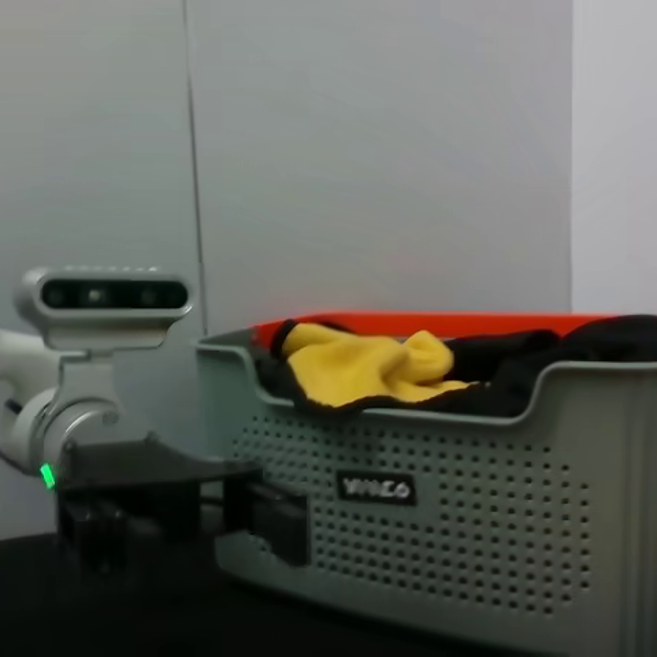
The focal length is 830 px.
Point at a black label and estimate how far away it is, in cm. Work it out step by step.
Position in the image: (357, 486)
Endpoints: (337, 484), (415, 490)
Size in the image = sqrt((415 - 337)^2 + (490 - 484)^2) = 78 px
True size: about 5.4 cm
Depth = focal length * true size / size in the image = 830 * 5.4 / 78 = 57.5 cm
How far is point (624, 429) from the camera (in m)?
0.47
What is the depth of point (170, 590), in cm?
65.6
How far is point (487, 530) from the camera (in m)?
0.52
